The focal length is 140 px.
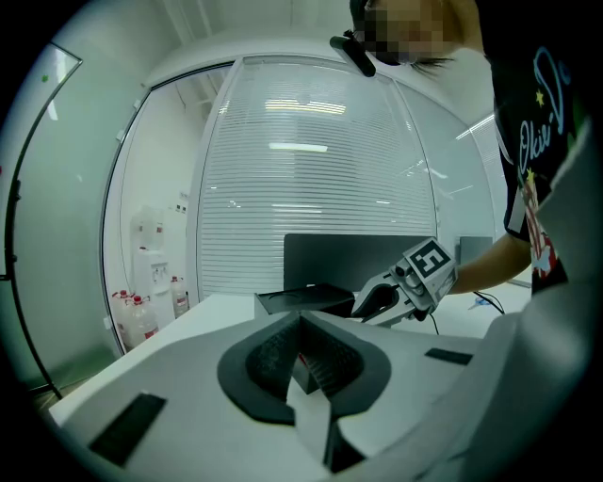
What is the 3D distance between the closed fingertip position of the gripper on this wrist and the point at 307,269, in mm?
447

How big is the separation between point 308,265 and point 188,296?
22.64 inches

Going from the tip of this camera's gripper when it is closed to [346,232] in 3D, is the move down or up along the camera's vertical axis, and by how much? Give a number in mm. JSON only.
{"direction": "up", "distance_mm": 77}

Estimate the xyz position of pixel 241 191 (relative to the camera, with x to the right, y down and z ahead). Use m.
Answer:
(-0.263, -0.207, 0.600)

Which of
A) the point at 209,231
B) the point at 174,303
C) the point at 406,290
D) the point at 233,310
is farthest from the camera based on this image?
the point at 174,303

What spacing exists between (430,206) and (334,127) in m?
0.700

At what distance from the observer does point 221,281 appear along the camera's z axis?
1.854ft

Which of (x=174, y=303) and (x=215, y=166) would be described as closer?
(x=215, y=166)

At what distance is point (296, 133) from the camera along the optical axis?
62.9 cm

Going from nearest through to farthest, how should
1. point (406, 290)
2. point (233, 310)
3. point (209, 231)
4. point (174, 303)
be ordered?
point (406, 290)
point (233, 310)
point (209, 231)
point (174, 303)

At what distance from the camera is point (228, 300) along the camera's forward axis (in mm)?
514

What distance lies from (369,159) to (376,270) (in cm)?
55.6

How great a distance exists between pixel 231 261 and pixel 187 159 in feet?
7.205

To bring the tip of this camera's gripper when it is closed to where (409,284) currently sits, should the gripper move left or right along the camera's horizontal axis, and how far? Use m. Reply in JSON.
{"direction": "right", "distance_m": 0.175}

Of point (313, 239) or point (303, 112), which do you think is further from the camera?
point (303, 112)

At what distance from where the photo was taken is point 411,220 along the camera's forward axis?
0.633 metres

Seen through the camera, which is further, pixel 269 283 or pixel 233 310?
pixel 269 283

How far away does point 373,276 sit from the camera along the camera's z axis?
57.4cm

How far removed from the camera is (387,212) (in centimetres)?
62.8

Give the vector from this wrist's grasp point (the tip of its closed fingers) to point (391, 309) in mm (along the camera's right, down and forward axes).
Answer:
(142, 65, 85)

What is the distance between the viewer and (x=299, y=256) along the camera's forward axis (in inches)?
21.71

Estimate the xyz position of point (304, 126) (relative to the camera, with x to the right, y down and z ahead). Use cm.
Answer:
(2.6, -58.0, 63.3)

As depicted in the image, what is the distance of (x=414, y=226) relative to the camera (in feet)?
2.072

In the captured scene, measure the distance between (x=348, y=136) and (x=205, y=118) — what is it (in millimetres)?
2810

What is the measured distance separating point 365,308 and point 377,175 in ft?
2.168

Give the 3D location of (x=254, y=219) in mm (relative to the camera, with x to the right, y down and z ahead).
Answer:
(-195, -76, 597)

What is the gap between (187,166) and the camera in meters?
1.690
